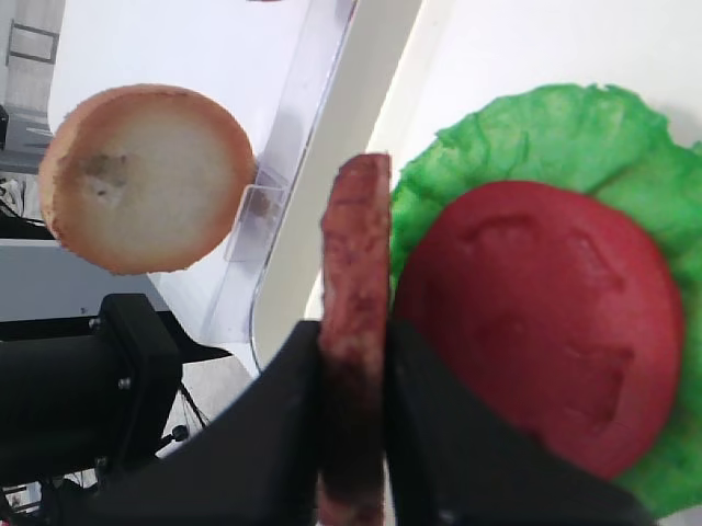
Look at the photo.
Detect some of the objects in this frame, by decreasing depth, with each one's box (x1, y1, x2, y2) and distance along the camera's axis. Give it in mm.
- clear plastic holder: [199, 0, 356, 345], 318 mm
- white tray: [48, 0, 355, 344], 286 mm
- bread bun: [39, 84, 256, 274], 242 mm
- white tray: [369, 0, 702, 184], 195 mm
- green lettuce leaf: [390, 84, 702, 517], 135 mm
- red tomato slice: [395, 182, 683, 479], 135 mm

